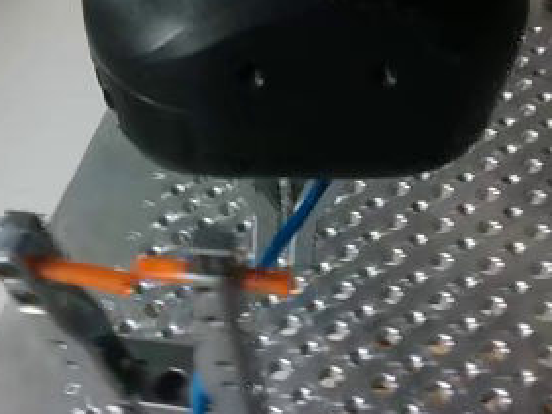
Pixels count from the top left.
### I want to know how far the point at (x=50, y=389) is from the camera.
9.5 in

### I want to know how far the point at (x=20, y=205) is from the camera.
12.8 in

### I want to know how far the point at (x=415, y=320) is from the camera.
9.6 in

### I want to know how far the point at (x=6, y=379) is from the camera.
9.7 in

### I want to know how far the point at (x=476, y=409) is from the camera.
8.8 in

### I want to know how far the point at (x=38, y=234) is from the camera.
3.0 in

